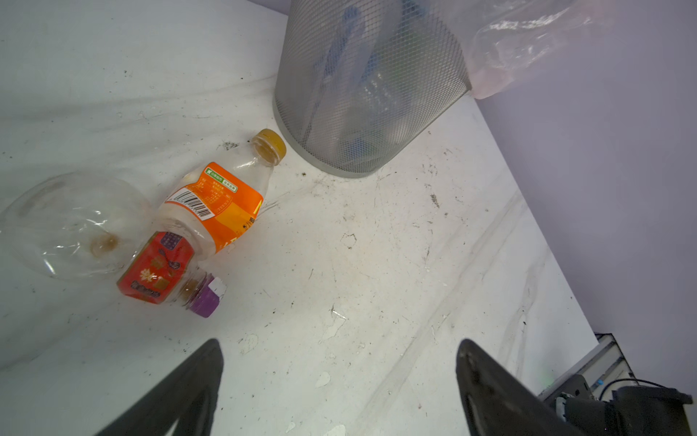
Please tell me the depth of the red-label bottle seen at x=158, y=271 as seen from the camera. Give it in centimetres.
18.8 cm from the camera.
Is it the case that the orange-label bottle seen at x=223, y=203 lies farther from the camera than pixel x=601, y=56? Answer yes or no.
No.
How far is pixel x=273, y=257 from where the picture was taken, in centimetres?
Approximately 28.4 cm.
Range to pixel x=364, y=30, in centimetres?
It's roughly 21.0 cm from the lens.
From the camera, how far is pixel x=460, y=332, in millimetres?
That's 364 mm.
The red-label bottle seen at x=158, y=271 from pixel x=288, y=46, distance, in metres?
I get 0.258 m.
